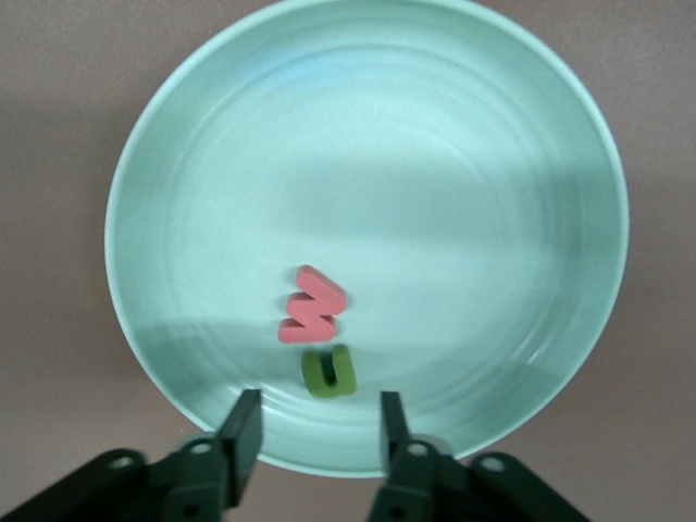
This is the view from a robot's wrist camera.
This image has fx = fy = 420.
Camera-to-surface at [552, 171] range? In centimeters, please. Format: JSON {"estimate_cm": 16.3}
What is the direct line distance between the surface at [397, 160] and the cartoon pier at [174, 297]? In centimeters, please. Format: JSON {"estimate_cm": null}
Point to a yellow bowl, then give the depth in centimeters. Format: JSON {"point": null, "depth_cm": null}
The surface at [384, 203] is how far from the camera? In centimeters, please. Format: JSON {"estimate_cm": 17.4}
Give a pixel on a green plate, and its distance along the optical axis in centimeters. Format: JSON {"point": [522, 162], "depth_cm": 16.5}
